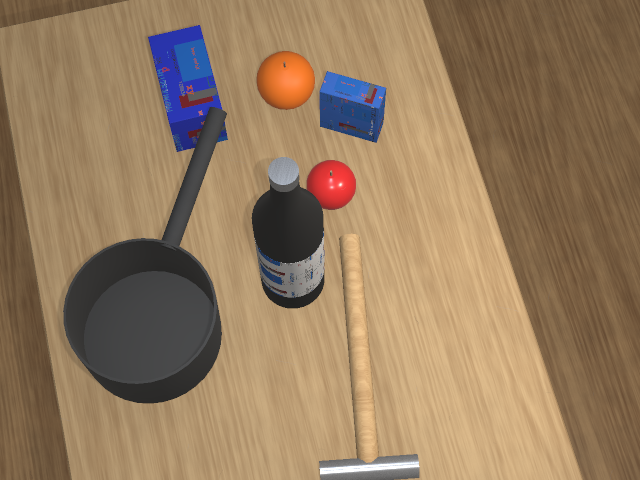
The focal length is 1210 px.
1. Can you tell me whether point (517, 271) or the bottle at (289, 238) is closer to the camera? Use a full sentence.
Of point (517, 271) and the bottle at (289, 238), the shallower in depth is the bottle at (289, 238).
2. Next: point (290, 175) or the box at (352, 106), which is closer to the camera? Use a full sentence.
Of the two, point (290, 175) and the box at (352, 106), the one nearest the camera is point (290, 175).
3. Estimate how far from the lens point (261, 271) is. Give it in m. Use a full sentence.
Point (261, 271) is at a depth of 1.38 m.
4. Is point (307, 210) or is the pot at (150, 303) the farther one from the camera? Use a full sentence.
Ranking point (307, 210) and the pot at (150, 303) by depth, the farther comes out as the pot at (150, 303).
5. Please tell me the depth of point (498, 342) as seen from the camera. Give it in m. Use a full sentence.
Seen from the camera, point (498, 342) lies at a depth of 1.42 m.
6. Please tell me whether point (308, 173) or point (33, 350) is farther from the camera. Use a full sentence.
Comparing point (308, 173) with point (33, 350), the object at greater depth is point (33, 350).
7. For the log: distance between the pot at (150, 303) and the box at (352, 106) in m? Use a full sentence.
The distance separating the pot at (150, 303) and the box at (352, 106) is roughly 0.34 m.
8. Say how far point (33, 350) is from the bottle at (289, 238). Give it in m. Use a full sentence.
In the real scene, point (33, 350) and the bottle at (289, 238) are separated by 1.17 m, point to point.
